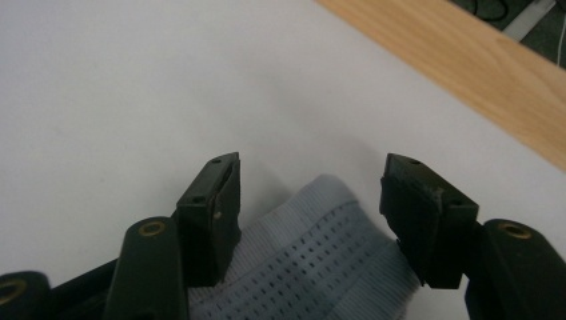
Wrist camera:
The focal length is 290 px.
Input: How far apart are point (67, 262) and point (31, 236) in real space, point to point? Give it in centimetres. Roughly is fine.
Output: 2cm
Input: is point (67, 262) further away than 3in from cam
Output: Yes
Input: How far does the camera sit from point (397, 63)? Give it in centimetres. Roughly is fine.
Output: Depth: 16cm.
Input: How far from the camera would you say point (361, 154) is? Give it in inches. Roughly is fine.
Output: That's 5in.
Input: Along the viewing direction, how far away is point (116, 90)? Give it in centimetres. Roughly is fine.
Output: I'd say 14cm.
